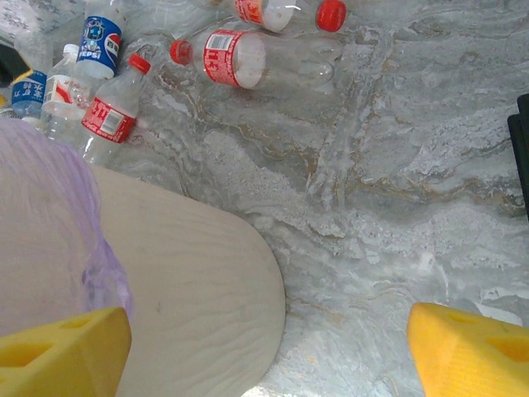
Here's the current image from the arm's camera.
Q1. I need the labelled bottle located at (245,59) at the red cap located at (331,16). Do I move it left or right in the picture?
A1. Right

Q2. Approaching the red cap located at (331,16): gripper up or down in frame?
A2. Up

Q3. would the gripper's fingertips end up beyond the labelled bottle after going 500 millimetres forward? (Y/N)
A3. Y

